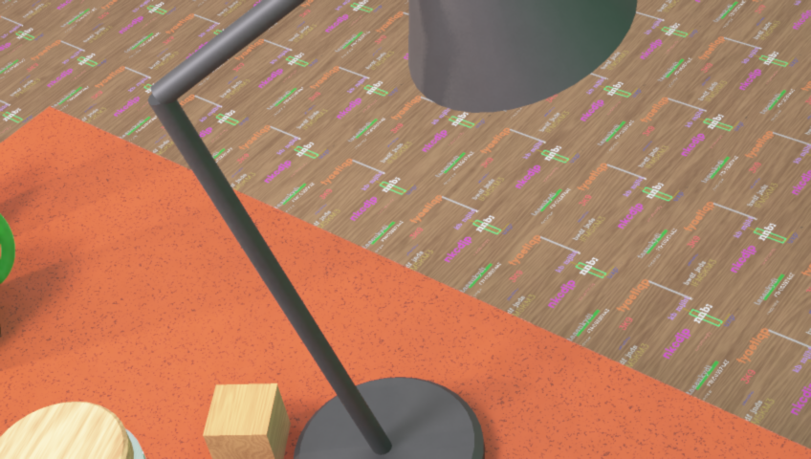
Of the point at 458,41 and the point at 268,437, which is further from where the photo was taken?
the point at 268,437

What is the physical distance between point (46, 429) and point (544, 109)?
1687 millimetres

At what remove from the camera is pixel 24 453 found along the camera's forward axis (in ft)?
2.317

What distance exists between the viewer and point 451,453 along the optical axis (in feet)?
2.664

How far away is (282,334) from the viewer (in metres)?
0.929

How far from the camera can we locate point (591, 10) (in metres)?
0.600

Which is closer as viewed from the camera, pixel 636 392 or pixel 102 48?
pixel 636 392

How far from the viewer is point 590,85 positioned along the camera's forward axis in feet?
7.704

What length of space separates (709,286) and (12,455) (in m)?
1.417

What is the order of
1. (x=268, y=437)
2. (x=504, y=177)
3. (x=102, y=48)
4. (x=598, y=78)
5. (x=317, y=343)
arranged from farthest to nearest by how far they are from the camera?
(x=102, y=48) → (x=598, y=78) → (x=504, y=177) → (x=268, y=437) → (x=317, y=343)

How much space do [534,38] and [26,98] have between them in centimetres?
213.7

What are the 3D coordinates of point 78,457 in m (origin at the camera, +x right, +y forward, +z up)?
(-0.167, 0.699, -0.116)

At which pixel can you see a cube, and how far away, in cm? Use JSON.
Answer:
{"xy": [247, 423], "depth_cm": 82.5}

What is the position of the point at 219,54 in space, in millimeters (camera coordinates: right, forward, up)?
(-83, 613, 78)

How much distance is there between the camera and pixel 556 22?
593 millimetres

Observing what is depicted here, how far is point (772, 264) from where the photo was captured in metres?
1.983

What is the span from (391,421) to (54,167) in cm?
41.7

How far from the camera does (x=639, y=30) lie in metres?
2.442
